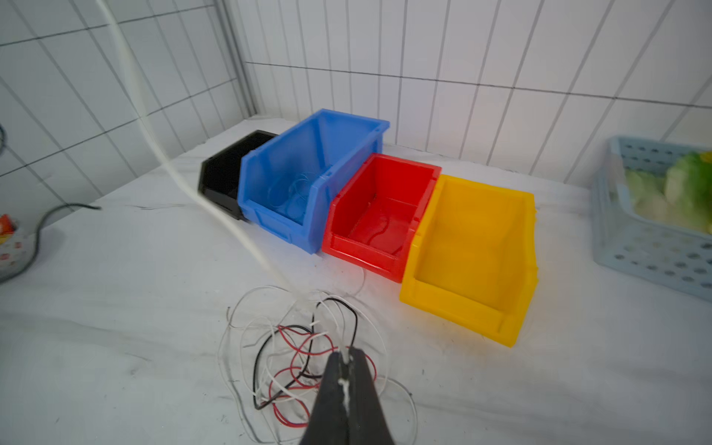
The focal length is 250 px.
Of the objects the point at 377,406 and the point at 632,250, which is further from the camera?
the point at 632,250

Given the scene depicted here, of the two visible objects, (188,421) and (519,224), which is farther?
(519,224)

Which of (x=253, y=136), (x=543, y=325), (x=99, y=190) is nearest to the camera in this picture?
(x=543, y=325)

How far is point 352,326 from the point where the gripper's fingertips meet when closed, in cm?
21.8

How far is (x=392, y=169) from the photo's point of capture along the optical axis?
419mm

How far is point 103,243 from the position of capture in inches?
17.75

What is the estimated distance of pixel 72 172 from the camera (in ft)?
1.785

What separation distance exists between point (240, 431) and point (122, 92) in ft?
2.329

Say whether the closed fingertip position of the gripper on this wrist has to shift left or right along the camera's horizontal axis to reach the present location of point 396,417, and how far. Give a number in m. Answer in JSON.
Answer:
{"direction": "right", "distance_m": 0.049}

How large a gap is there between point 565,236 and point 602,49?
0.253 metres

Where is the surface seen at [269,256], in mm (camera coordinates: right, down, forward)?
(-120, 49, 392)

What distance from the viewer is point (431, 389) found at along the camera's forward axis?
0.823ft

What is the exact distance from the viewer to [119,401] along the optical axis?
26.8cm

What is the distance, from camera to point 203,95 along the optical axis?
0.724 m

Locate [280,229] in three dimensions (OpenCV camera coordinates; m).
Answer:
(-0.097, 0.010, 0.373)

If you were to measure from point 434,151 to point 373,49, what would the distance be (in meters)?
0.248

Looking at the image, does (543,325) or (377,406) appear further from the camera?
(543,325)

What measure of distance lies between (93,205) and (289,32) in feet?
1.917

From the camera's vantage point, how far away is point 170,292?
1.191 ft

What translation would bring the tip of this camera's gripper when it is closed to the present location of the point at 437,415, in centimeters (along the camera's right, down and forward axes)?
(8.7, 12.0, 14.1)

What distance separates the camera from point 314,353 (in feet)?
0.934

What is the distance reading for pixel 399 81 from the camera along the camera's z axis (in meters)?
0.540

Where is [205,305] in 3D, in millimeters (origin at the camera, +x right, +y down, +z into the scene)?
(-193, 106, 342)

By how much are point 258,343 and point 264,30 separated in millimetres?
723

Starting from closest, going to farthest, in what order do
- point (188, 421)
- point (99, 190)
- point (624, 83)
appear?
1. point (188, 421)
2. point (624, 83)
3. point (99, 190)

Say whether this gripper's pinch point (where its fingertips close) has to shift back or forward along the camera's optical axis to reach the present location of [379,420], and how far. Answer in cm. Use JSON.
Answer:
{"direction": "back", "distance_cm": 3.2}

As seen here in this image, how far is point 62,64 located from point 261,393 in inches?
27.24
